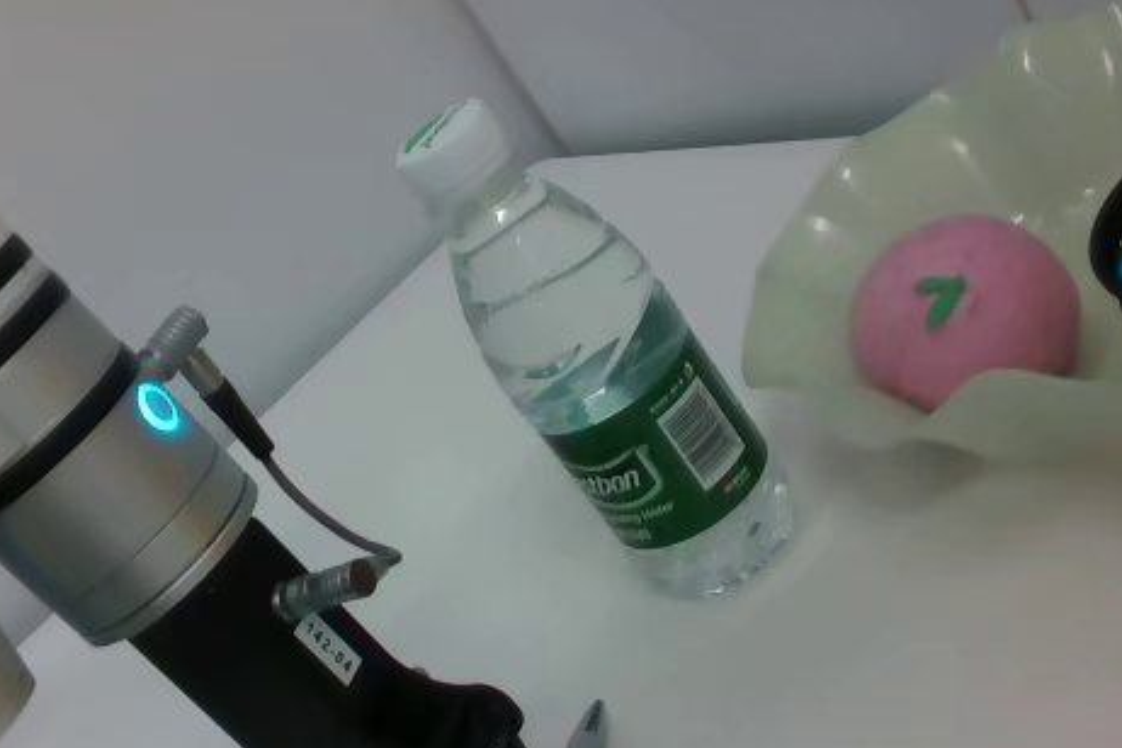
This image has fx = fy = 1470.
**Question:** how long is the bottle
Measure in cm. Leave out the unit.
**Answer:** 18.1

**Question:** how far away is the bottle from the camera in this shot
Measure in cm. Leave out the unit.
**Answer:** 44.7

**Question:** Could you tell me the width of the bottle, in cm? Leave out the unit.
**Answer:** 5.8

